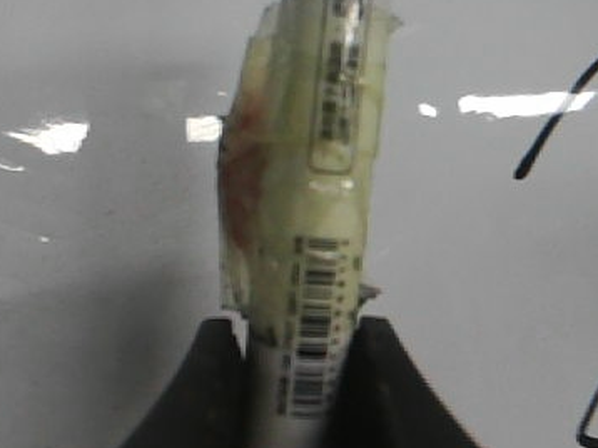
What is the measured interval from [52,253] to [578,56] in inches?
5.25

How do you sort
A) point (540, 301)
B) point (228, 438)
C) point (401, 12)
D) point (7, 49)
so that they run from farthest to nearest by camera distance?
1. point (540, 301)
2. point (401, 12)
3. point (7, 49)
4. point (228, 438)

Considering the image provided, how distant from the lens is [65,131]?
153mm

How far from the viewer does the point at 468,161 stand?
19.1cm

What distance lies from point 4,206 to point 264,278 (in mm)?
74

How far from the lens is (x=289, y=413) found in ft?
0.317

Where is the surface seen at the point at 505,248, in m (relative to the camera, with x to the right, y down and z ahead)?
(0.049, 0.006, 0.198)

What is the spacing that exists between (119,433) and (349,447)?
0.244 feet

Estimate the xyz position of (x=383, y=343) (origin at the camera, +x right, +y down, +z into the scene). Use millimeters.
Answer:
(11, 15, 106)

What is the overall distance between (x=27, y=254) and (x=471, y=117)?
0.102 meters

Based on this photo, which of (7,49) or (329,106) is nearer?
(329,106)

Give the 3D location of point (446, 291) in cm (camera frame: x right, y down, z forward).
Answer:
(3.4, 1.5, 19.1)

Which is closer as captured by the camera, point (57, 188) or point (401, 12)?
point (57, 188)

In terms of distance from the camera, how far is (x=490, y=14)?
0.190 m

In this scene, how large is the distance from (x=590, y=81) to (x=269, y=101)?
0.137 metres

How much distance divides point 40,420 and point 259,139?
0.088 meters

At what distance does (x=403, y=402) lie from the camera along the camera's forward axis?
0.092 meters

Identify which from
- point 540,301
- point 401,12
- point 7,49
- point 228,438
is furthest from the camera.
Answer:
point 540,301

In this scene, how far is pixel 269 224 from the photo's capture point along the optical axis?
0.308ft

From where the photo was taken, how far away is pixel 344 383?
102 mm

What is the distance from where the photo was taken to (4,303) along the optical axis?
151 mm

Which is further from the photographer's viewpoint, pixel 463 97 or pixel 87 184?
pixel 463 97

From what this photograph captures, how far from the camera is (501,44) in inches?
7.58
